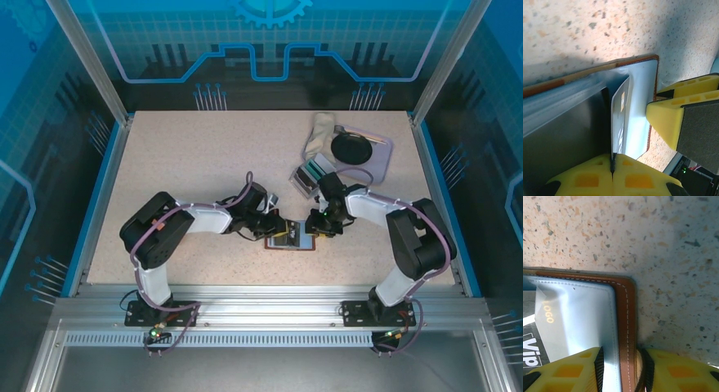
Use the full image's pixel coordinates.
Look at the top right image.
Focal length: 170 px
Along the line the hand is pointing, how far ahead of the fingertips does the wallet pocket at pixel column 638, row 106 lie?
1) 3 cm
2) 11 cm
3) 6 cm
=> 3)
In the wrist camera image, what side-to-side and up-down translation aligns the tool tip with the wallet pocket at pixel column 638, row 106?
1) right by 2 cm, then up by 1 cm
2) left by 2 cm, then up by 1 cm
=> 1)
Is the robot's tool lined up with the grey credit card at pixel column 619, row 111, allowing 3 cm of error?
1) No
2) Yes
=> 2)
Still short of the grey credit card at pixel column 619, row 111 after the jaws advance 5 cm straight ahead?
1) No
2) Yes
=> 1)
